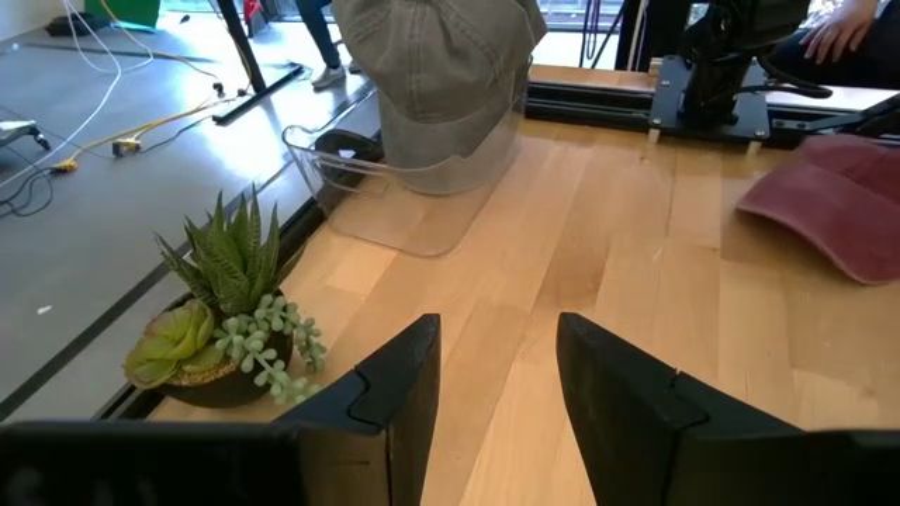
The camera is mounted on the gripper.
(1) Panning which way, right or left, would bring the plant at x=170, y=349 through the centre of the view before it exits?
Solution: Left.
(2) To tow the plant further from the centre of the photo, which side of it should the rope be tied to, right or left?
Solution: Left.
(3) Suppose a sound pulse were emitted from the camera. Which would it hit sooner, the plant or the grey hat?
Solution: The plant.
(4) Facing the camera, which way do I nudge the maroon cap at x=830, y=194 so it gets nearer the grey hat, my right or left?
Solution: Right.
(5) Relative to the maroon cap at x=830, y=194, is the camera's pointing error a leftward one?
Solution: Yes.
